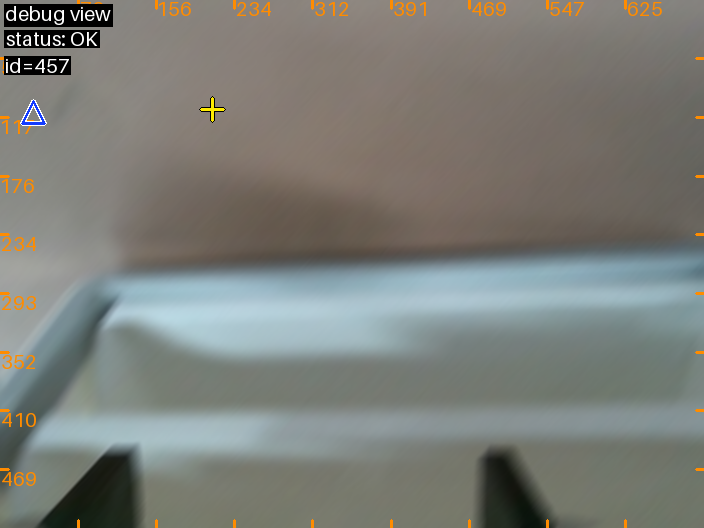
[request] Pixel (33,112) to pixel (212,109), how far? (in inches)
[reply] 2.9 inches
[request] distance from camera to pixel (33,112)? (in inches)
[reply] 9.0 inches
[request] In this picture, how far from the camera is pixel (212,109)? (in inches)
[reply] 8.8 inches
